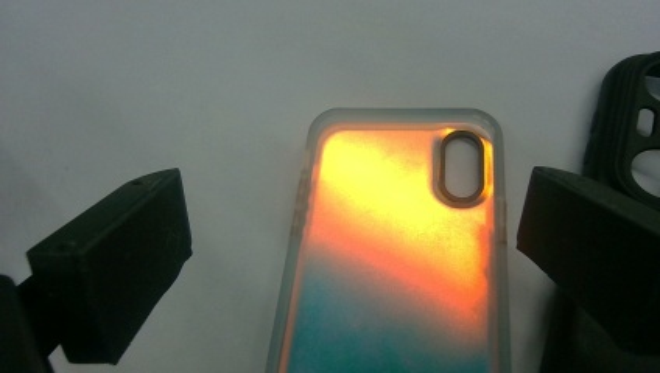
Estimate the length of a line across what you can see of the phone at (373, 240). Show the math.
Physical span ≈ 7.7 cm
Opposite edges: (291, 240), (505, 240)
Span in the image = 505 − 291 = 214 px
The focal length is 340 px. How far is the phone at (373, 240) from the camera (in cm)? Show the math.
Distance from the camera = focal length × physical span / span in the image = 340 × 7.7 / 214 = 12.2 cm
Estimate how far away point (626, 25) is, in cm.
14.2
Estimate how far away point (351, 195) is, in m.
0.13
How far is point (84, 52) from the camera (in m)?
0.20
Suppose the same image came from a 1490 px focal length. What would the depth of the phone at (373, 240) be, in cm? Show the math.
Distance from the camera = focal length × physical span / span in the image = 1490 × 7.7 / 214 = 53.6 cm
